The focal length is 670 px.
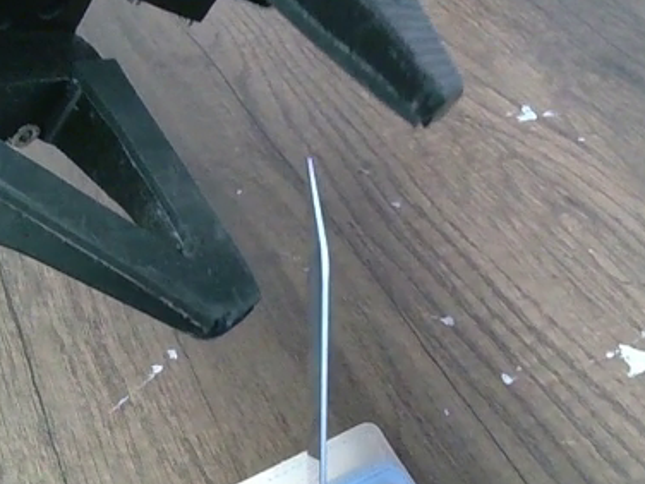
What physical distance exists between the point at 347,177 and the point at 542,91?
15.0cm

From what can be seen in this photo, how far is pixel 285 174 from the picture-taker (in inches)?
12.63

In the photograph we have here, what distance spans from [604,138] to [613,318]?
13.2 cm

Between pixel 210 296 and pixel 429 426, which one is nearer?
pixel 210 296

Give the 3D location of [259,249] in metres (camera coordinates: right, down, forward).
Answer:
(-0.027, 0.004, 0.285)

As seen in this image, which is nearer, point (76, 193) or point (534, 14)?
point (76, 193)

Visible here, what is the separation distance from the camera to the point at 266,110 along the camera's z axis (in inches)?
13.93

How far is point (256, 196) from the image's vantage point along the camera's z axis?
0.308m

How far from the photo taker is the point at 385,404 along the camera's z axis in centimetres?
24.0

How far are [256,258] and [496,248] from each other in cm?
10.8

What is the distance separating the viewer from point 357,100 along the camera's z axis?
370 mm

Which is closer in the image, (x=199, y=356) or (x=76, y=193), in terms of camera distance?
(x=76, y=193)

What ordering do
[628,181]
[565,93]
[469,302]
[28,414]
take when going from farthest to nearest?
[565,93]
[628,181]
[469,302]
[28,414]

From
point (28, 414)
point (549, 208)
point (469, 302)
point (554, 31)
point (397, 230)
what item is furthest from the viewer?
point (554, 31)

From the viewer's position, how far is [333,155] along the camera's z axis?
0.335 meters

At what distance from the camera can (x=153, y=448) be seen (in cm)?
21.7

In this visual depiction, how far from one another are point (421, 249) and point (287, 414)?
103 millimetres

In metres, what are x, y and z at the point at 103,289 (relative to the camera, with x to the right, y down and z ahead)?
(-0.034, 0.007, 0.103)

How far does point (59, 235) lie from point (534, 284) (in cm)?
23.3

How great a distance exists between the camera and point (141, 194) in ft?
0.406

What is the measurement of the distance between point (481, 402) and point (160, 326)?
0.124m

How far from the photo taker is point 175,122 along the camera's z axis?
1.109ft

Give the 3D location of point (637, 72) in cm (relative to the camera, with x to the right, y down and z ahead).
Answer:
(19.7, -10.5, 42.9)
